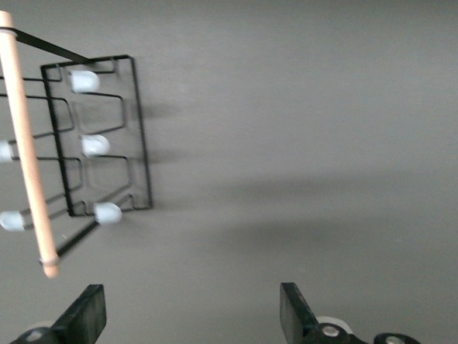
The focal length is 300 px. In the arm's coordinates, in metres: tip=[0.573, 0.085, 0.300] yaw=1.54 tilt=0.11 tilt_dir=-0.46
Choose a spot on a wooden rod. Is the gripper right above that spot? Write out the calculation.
Wooden rod: at (2, 19)
Spot straight below the gripper: (215, 191)
Error right in the image ≈ -0.173 m
Error up in the image ≈ 0.192 m
Image right, in the arm's axes = (cos(yaw), sin(yaw)) = (cos(1.54), sin(1.54)) = (0.031, 1.000)
Image up, in the arm's axes = (-sin(yaw), cos(yaw)) = (-1.000, 0.031)
Move = error right × image right + error up × image up = -0.173 × (0.031, 1.000) + 0.192 × (-1.000, 0.031) = (-0.197, -0.167) m
Goal = tip + move = (0.573, 0.085) + (-0.197, -0.167) = (0.376, -0.082) m
Length of the move = √((-0.197)² + (-0.167)²) = 0.258 m
Lined up (within 0.02 m)? 0.258 ≥ 0.02, so no
